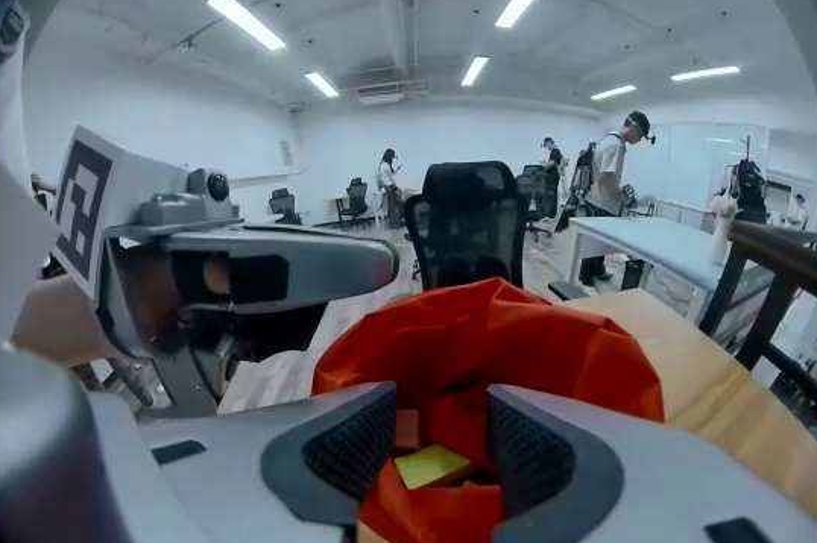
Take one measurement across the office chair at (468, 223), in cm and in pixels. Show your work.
Real size ≈ 49.6 cm
Edges: (406, 226), (526, 222)
Size in the image = √((526 − 406)² + (226 − 222)²) = 120 px
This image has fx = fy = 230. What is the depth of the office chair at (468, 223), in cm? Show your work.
Distance from the camera = focal length × real size / size in the image = 230 × 49.6 / 120 = 95.1 cm
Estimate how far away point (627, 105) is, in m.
3.587
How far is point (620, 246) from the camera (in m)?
1.054
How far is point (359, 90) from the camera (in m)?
4.051
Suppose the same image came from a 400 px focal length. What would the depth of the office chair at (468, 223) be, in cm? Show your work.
Distance from the camera = focal length × real size / size in the image = 400 × 49.6 / 120 = 165.3 cm
